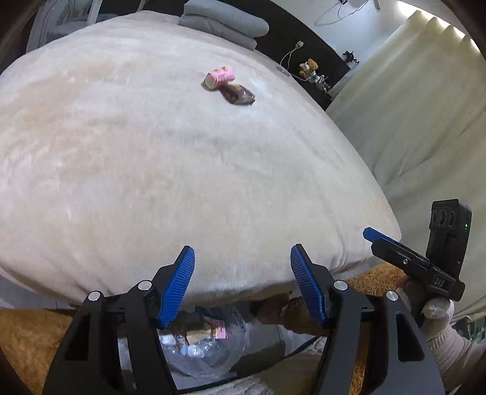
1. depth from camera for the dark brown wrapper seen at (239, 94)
Roughly 30.3 centimeters from the viewpoint.
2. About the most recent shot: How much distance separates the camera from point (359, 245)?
33.3 centimeters.
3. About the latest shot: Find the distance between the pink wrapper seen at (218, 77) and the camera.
Roughly 28.7 centimeters.
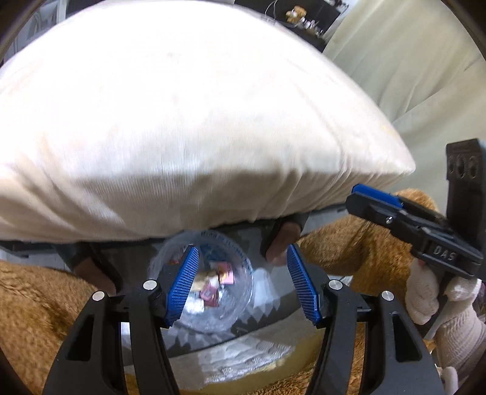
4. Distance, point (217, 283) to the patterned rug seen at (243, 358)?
23.4 centimeters
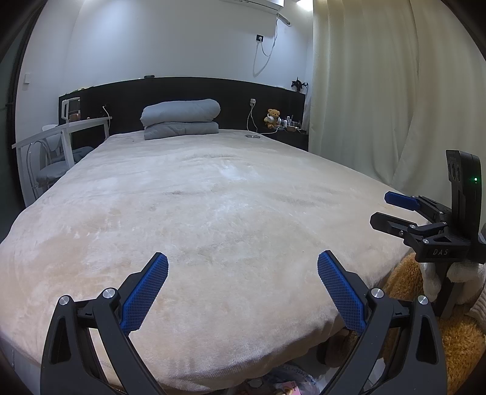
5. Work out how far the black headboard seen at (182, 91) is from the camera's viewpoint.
Close to 161.0 centimeters.
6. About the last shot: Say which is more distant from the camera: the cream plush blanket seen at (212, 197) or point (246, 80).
Point (246, 80) sits farther back.
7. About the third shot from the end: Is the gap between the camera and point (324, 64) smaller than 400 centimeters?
yes
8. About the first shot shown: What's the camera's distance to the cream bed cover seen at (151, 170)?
Its depth is about 16.7 centimeters.
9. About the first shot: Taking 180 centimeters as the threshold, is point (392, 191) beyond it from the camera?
no
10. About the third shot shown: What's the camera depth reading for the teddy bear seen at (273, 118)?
Its depth is about 203.6 centimeters.
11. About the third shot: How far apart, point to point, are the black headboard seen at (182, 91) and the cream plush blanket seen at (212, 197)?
Approximately 172.6 centimeters.
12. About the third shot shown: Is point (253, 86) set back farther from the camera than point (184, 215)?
yes
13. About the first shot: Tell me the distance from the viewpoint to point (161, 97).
Looks like 22.1 centimeters.
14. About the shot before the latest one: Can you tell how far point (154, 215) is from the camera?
Close to 17.8 centimeters.
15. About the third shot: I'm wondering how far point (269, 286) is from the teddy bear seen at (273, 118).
Just about 213.2 centimeters.
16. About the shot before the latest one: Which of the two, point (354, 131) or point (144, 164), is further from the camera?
Point (354, 131), by depth.
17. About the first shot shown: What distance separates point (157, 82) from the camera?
About 23.1 centimeters from the camera.
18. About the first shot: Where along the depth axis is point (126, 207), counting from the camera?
The camera is 13.6 centimeters from point (126, 207).
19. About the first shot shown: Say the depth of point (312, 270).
About 9.0 centimeters.
